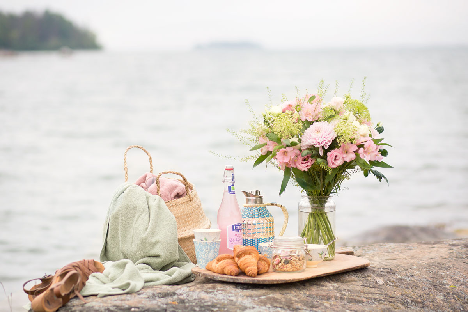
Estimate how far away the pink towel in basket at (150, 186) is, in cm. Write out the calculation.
Edges: (143, 174), (183, 196)
Real size ~ 31.1 cm
Size in pixels = sqrt((183 - 143)**2 + (196 - 174)**2) = 46 px
Focal length ~ 410 px
Depth = focal length * real size / size in pixels = 410 * 31.1 / 46 = 277.2 cm
